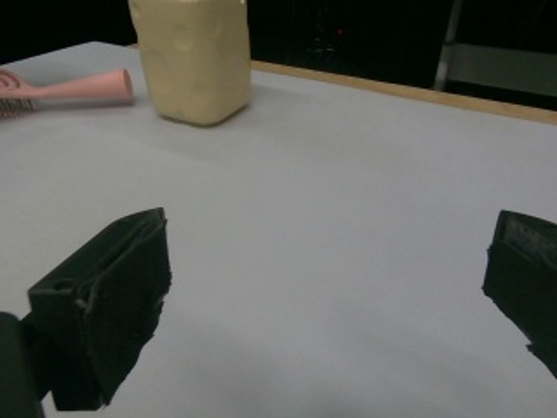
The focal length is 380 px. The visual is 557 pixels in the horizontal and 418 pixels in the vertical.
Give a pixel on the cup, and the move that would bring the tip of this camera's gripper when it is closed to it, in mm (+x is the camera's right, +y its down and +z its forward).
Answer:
(190,56), offset (-85, -136, 206)

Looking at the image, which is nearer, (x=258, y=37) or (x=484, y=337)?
(x=484, y=337)

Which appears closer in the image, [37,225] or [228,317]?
[228,317]

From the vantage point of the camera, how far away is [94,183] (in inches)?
11.37

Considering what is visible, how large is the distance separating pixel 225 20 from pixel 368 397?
30.1 centimetres

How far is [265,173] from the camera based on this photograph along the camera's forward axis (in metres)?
0.296

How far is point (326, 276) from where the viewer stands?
0.210 metres

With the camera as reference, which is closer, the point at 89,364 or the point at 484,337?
the point at 89,364

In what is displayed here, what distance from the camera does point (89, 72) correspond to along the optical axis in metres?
0.506

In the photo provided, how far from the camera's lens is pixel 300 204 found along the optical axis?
26.2 cm

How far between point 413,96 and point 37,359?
48.2 centimetres

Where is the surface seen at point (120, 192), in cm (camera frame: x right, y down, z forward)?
(-11.5, -1.2, 27.8)

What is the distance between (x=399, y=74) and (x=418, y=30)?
19.3 cm

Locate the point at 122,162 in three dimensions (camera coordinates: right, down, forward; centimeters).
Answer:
(-12.8, -3.8, 31.3)

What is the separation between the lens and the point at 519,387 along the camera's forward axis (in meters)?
0.157

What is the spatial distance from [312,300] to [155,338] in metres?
0.079

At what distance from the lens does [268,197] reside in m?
0.269

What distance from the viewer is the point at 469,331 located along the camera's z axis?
179mm
